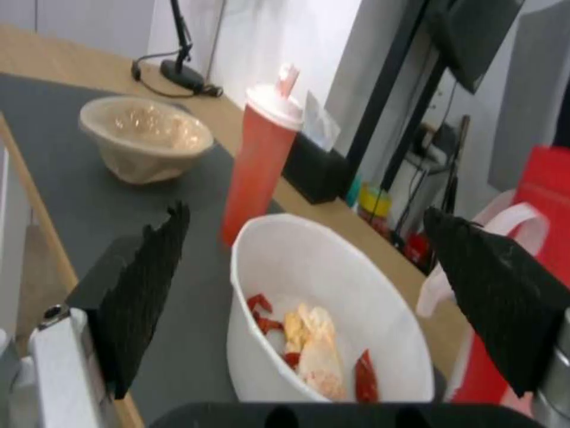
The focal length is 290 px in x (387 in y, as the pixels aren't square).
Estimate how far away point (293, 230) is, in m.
0.400
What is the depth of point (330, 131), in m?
0.717
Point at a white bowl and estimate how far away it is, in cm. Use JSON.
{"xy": [133, 122], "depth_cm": 51.3}
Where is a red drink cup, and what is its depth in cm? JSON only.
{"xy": [272, 115], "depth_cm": 36.8}
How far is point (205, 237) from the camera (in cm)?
46.7
